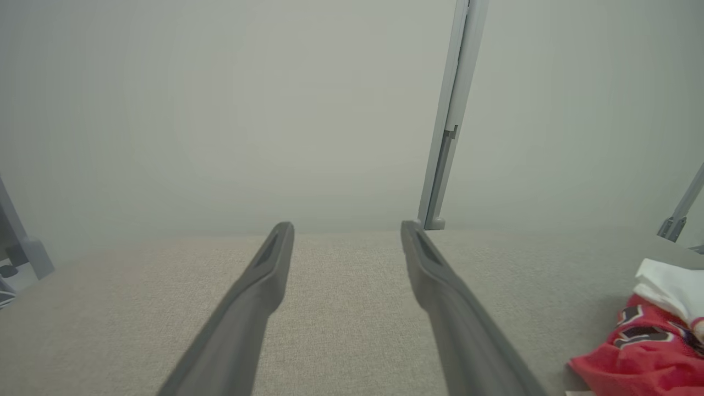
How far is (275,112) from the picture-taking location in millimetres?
578

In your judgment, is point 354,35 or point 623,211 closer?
point 354,35

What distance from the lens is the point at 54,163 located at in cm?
52.2

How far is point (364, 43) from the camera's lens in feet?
1.833

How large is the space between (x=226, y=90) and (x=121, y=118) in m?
0.215

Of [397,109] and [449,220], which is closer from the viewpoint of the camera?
[397,109]

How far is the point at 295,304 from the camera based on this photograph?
27.7 centimetres

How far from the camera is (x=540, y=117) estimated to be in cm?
70.7

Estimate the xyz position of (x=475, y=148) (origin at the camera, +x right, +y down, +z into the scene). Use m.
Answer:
(0.329, -0.167, 0.716)

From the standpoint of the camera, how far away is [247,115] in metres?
0.568

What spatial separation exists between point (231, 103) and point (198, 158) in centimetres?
14.2

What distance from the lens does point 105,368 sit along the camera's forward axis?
0.203 metres

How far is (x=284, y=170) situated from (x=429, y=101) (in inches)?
15.04

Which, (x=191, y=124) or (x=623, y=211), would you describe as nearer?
(x=191, y=124)

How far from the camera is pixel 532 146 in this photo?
740 millimetres

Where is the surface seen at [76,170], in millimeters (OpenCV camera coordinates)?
(-576, -83, 537)

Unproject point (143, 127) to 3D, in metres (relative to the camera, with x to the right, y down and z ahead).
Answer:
(-0.425, -0.168, 0.534)

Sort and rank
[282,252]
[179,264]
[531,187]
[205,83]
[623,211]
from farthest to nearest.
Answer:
[623,211]
[531,187]
[205,83]
[179,264]
[282,252]

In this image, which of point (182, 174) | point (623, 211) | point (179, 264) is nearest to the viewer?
point (179, 264)

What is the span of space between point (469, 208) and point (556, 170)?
0.288m

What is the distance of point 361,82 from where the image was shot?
23.20 inches

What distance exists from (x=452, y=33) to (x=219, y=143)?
569 mm

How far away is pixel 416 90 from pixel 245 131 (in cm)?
39.6
